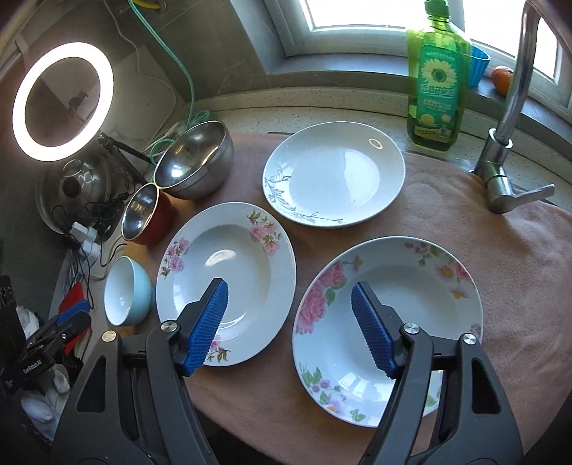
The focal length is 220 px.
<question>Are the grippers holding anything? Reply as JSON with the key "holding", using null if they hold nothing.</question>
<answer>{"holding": null}</answer>
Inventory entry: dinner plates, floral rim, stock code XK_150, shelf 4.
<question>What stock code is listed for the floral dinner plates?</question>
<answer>XK_150</answer>
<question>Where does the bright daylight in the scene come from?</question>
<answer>The window at the top</answer>
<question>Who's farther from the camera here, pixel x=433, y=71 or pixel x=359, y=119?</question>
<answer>pixel x=359, y=119</answer>
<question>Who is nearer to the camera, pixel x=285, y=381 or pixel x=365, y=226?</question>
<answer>pixel x=285, y=381</answer>
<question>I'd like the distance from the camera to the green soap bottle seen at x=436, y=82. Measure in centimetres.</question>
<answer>18.9</answer>
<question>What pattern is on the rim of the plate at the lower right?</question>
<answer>It has pink flowers with green leaves printed around its rim.</answer>
